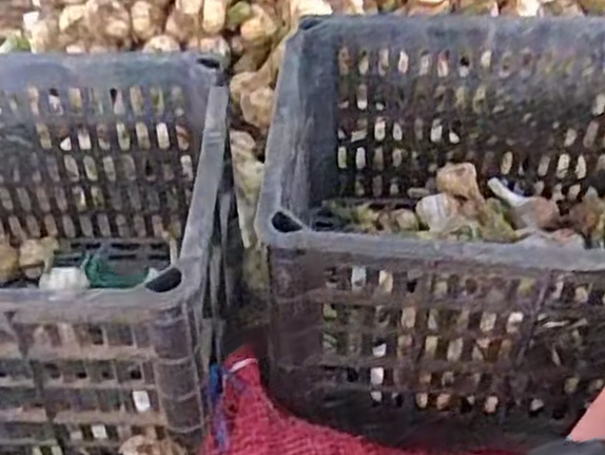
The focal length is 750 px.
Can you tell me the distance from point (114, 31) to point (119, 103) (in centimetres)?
31.4

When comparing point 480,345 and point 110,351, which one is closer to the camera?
point 110,351

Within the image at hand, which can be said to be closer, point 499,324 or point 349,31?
point 499,324

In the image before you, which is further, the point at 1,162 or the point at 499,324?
the point at 1,162

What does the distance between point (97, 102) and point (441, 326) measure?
354 millimetres

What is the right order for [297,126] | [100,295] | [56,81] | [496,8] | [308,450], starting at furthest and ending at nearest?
1. [496,8]
2. [56,81]
3. [297,126]
4. [308,450]
5. [100,295]

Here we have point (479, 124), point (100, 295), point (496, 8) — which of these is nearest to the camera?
point (100, 295)

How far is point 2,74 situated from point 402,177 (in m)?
0.387

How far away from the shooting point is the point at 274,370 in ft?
1.841

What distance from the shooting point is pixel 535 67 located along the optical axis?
678 millimetres

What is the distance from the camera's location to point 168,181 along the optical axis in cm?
72.8

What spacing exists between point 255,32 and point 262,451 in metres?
0.585

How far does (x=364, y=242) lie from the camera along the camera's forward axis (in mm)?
459

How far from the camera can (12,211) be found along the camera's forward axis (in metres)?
0.738

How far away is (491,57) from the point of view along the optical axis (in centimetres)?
67.8

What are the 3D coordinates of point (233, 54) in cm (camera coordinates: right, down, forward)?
(-8.5, -21.1, 93.6)

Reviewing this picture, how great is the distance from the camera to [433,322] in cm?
51.5

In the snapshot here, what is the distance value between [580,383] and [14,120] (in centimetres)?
51.8

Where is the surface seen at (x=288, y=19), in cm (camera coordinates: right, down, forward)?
(-1.7, -24.3, 89.9)

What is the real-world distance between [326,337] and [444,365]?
0.092m

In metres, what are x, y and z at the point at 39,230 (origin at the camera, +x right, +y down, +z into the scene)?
(-0.266, 0.004, 0.754)

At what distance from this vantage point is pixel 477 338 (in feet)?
1.720

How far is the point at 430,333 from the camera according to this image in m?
0.524
